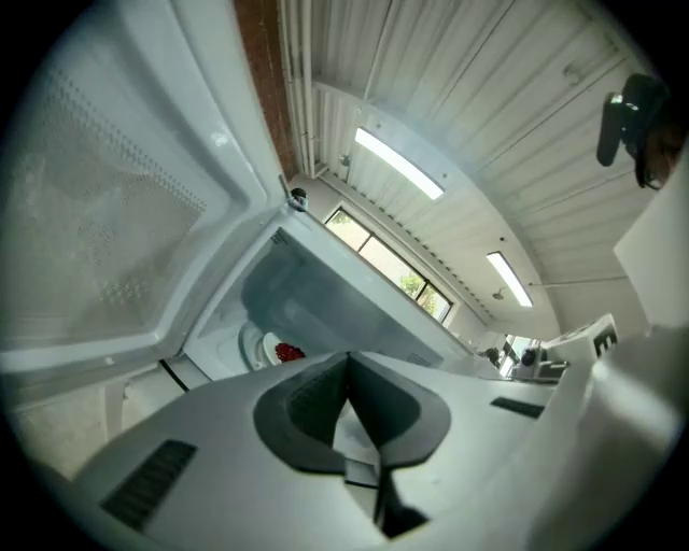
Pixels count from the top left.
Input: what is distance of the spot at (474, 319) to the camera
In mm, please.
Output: 3119 millimetres
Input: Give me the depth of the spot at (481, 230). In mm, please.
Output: 1763 millimetres
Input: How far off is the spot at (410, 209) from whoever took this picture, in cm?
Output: 240.6 centimetres
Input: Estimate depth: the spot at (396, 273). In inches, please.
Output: 124.4 inches
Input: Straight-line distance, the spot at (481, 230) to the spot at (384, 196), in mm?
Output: 1556 millimetres
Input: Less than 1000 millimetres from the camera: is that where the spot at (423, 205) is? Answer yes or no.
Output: no
